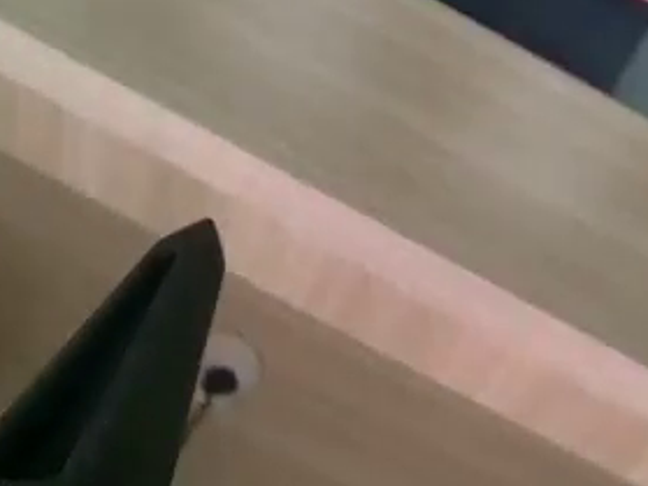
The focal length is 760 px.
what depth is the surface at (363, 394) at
About 55.4 cm.
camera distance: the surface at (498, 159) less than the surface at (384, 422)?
yes
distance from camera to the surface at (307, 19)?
Maybe 35.5 cm.
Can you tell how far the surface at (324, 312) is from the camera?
Looks like 58.7 cm.
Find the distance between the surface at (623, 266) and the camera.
About 29.7 cm from the camera.
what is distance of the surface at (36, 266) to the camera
56.4 cm.
